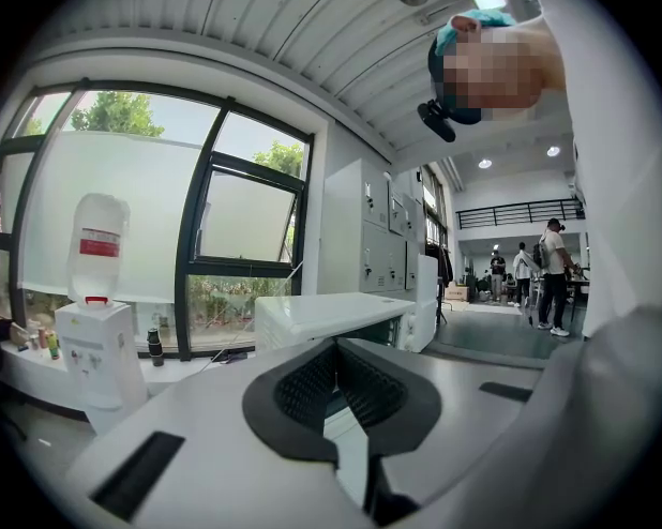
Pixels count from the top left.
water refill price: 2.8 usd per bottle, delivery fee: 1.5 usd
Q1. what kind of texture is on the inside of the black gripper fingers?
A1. a bumpy, grid-like texture

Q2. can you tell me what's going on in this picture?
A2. it's a wide fisheye view from a gripper in a bright indoor space, with big windows, a water dispenser, lockers, a person with a blurred face leaning in up close and a few people in the background.

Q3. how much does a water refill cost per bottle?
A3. a water refill costs 2.8 usd per bottle.

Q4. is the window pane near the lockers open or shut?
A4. it's tilted open.

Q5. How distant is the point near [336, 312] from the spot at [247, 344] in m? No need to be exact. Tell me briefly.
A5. Straight line: 1.2 m.

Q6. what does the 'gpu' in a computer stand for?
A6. graphics processing unit

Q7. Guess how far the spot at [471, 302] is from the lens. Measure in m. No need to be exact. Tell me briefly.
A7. 3.8 m, roughly.

